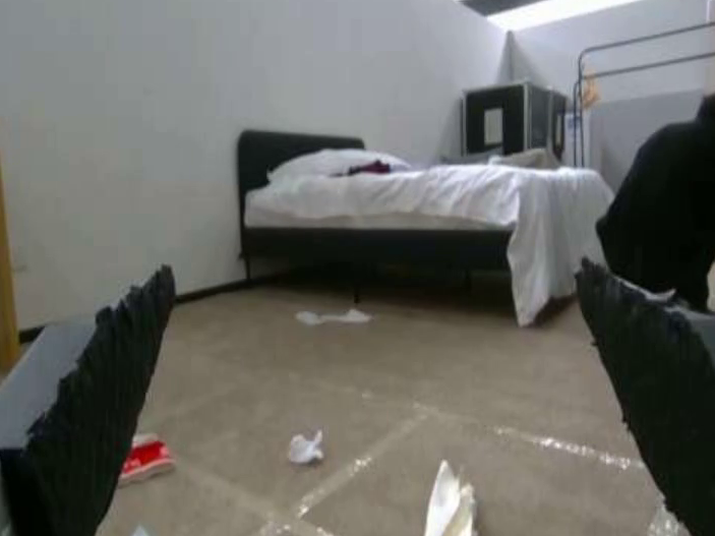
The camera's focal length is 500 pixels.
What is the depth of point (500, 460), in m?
1.188
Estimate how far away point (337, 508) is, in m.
1.046
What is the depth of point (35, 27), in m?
2.448
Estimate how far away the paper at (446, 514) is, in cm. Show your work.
True size ≈ 9.3 cm
Edge pixels: (426, 511), (475, 520)
Apparent size = √((475 - 426)² + (520 - 511)²) = 50 px
Distance from the camera = focal length × true size / apparent size = 500 × 9.3 / 50 = 93.0 cm
